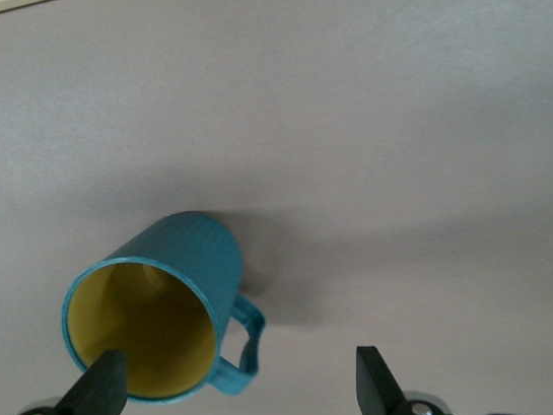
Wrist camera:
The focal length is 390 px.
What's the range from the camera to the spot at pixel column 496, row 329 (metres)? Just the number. 0.275
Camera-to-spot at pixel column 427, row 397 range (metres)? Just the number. 0.292
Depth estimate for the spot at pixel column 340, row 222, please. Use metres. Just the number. 0.265
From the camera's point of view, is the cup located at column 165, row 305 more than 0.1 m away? yep
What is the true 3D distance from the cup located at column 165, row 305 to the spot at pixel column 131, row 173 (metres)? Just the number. 0.094
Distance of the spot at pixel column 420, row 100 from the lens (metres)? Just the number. 0.244
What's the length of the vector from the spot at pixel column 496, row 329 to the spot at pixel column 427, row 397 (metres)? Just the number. 0.072
